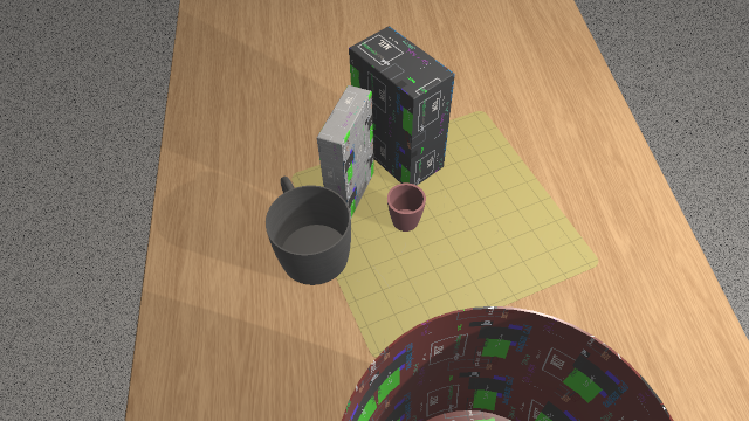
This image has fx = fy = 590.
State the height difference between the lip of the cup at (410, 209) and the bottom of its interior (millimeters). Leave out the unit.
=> 42
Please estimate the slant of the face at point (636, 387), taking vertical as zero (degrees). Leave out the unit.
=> 0
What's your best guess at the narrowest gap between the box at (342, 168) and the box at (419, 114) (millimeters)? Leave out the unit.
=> 15
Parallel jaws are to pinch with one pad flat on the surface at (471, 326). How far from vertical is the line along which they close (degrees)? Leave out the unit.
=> 89
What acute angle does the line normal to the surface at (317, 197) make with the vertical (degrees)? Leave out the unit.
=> 88
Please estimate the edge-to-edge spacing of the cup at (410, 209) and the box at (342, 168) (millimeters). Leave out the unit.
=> 42
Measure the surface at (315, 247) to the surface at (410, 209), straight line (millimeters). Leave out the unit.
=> 128
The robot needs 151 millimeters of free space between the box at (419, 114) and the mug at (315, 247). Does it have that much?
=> nope
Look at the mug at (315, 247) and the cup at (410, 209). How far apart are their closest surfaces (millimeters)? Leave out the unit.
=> 52
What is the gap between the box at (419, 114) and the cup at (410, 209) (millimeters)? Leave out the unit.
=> 24
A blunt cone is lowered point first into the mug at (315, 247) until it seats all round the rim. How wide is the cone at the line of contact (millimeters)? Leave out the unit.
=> 90
